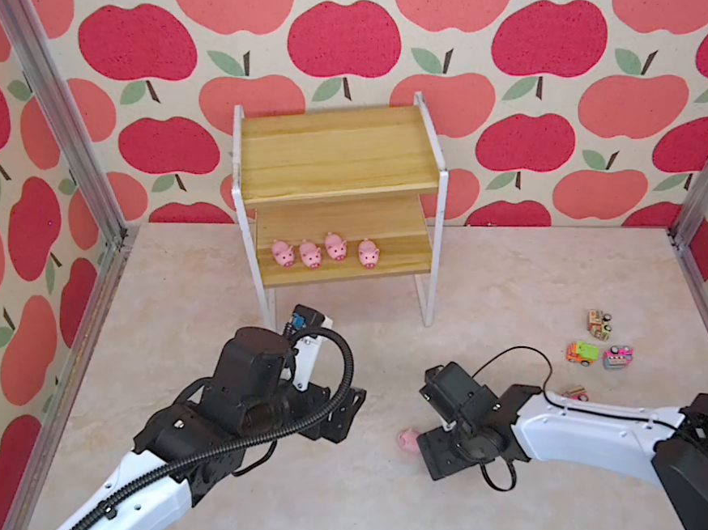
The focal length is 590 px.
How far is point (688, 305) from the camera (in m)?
1.12
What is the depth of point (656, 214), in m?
1.24
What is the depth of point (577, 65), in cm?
101.0
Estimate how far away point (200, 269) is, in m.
1.17
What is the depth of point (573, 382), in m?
1.00
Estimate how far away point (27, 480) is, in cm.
95.4
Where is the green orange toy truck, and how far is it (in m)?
(583, 354), 1.014 m
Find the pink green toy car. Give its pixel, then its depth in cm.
(616, 359), 100.8 cm
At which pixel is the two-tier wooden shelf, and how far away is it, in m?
(349, 193), 0.817 m
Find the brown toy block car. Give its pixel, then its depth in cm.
(599, 324), 105.6 cm
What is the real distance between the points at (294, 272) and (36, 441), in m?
0.52
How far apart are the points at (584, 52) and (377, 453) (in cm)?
74.4
